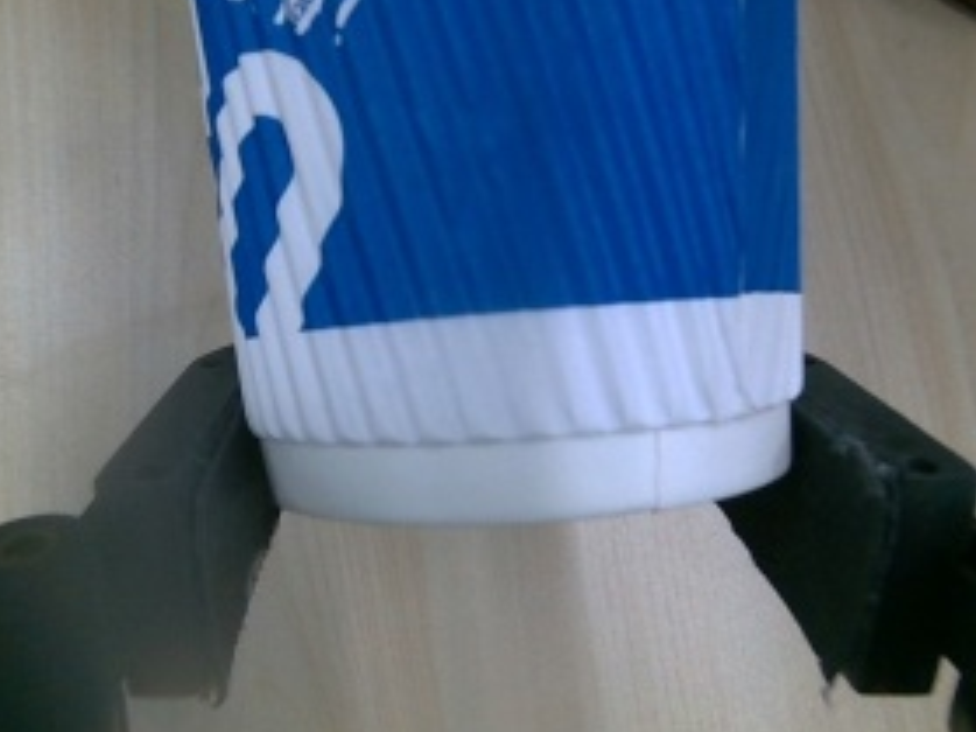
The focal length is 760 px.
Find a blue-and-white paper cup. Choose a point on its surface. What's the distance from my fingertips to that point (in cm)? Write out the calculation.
Where the fingertips would meet: at (492, 390), depth: about 11.2 cm
Blue-and-white paper cup: at (501, 96), depth: about 5.8 cm
Ahead = object depth - fingertip depth = 5.8 - 11.2 = -5.4 cm
Right of the fingertips: about -0.3 cm
Down from the fingertips: about -2.6 cm
Straight-line distance = sqrt(ahead^2 + right^2 + down^2) = sqrt((-5.4)^2 + (-0.3)^2 + (-2.6)^2) = 6.0 cm
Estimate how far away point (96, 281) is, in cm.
16.8
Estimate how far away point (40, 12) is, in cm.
17.7
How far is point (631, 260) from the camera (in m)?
0.061
